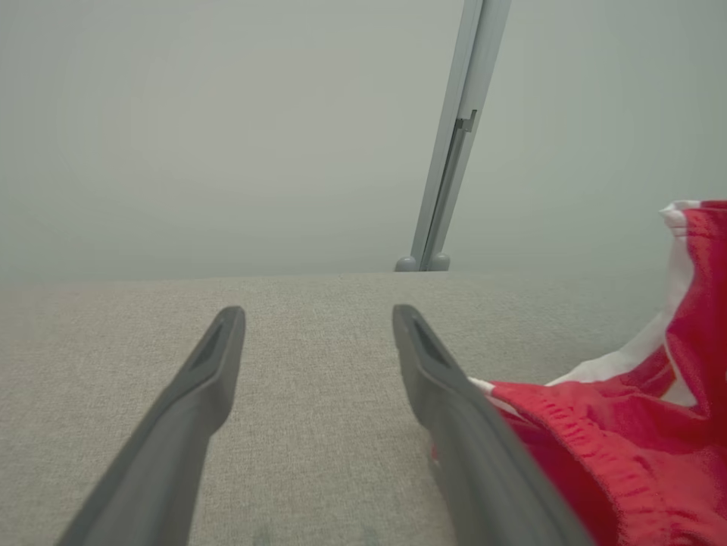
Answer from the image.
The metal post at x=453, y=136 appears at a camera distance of 657mm.
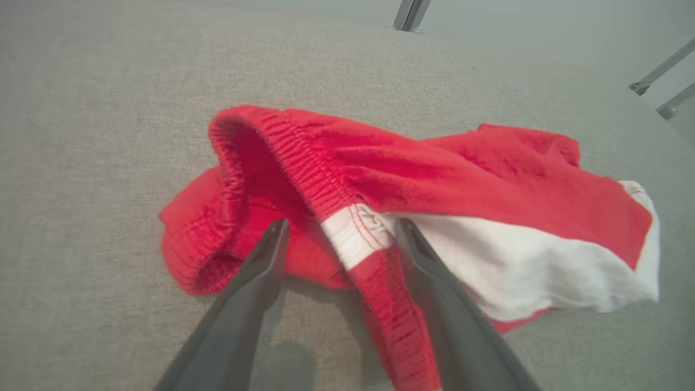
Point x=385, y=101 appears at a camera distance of 225mm.
